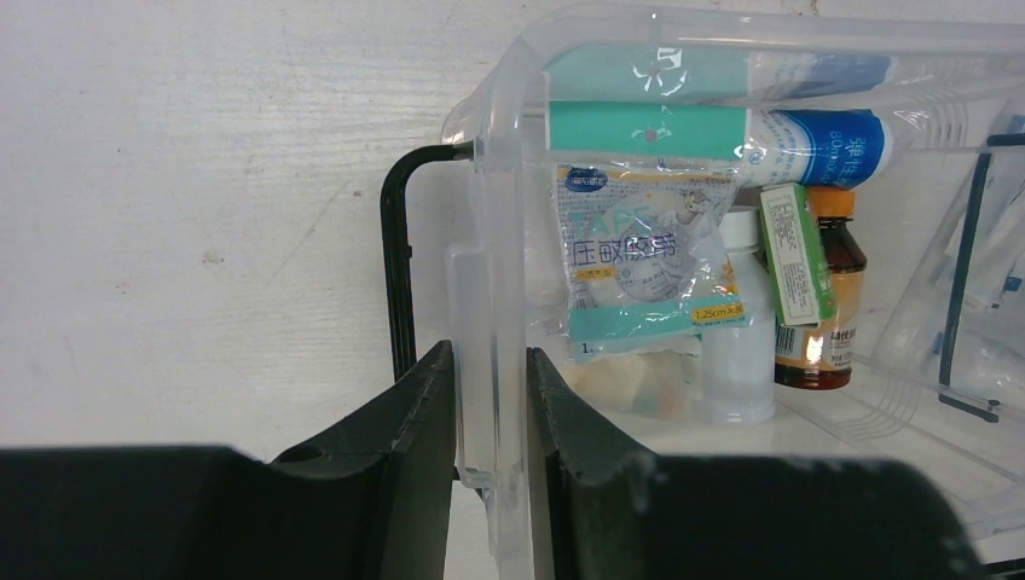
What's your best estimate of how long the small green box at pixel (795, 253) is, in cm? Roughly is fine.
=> about 6 centimeters
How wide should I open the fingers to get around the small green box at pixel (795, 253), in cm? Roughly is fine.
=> about 2 centimeters
